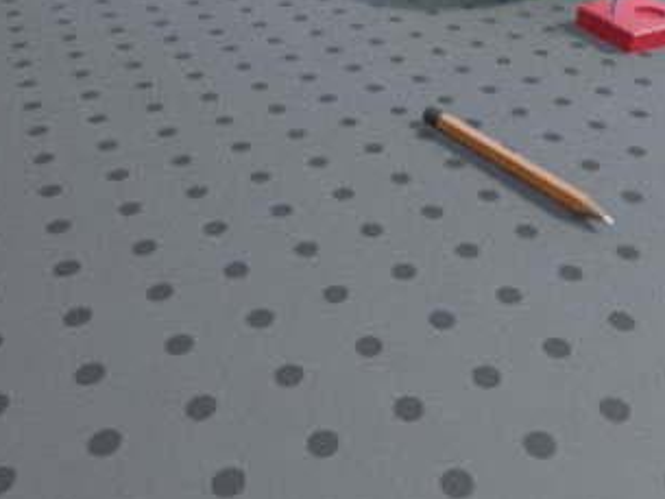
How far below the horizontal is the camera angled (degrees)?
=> 40°
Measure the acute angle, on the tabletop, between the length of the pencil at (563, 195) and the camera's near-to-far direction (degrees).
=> 33°
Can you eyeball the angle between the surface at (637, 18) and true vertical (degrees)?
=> 85°
